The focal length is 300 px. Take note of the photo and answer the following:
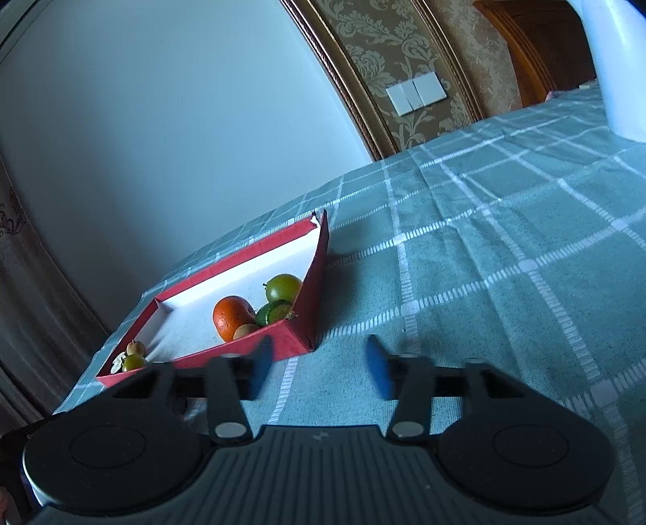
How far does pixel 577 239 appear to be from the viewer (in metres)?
0.157

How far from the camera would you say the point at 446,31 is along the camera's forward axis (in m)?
0.681

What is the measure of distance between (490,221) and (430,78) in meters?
0.738

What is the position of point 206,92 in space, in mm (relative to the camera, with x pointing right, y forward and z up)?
(-347, 763, 542)

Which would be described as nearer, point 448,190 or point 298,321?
point 298,321

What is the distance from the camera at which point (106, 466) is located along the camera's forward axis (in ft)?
0.121

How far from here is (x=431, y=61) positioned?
0.701m

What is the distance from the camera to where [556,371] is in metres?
0.104

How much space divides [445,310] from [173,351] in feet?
1.002

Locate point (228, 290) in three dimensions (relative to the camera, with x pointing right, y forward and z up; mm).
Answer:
(-122, 393, -28)

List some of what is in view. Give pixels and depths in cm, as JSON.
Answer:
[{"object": "red box", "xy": [282, 347], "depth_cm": 21.4}]

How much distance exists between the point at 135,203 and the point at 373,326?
0.983m

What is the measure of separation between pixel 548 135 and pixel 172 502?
509 mm

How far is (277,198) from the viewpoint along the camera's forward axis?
36.12 inches

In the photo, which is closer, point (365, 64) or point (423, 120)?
point (365, 64)

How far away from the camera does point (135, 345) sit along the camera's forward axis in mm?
350

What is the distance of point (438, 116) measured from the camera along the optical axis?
773mm

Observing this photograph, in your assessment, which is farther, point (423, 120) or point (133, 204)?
point (133, 204)
